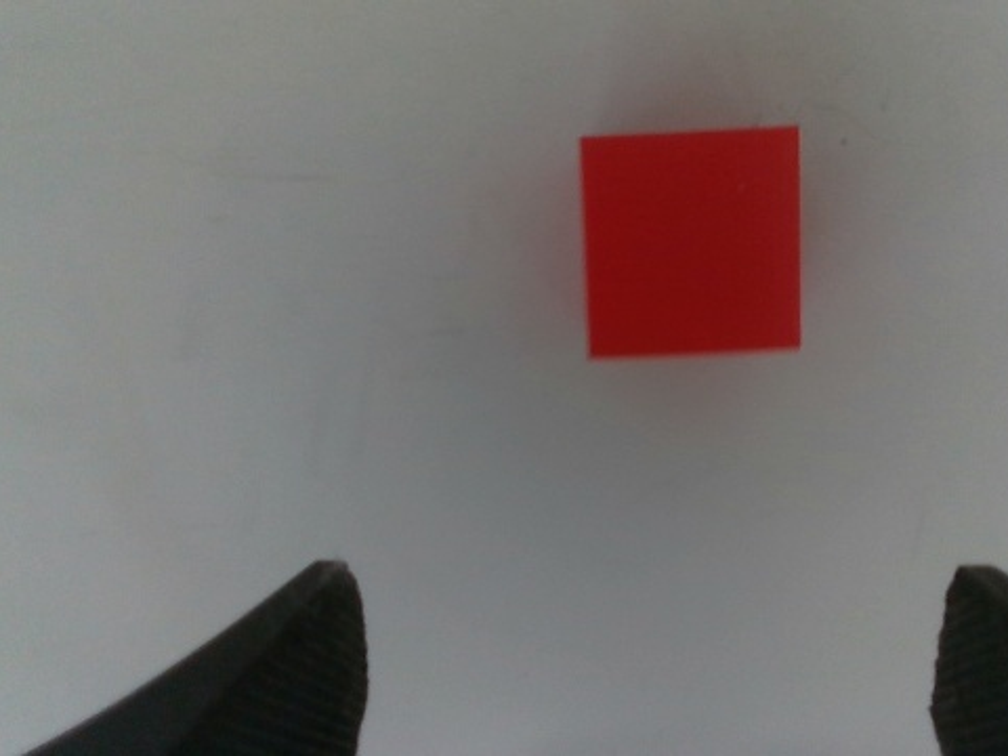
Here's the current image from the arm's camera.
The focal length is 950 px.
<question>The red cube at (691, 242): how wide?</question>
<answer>49 mm</answer>
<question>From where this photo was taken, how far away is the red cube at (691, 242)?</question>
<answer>209 mm</answer>
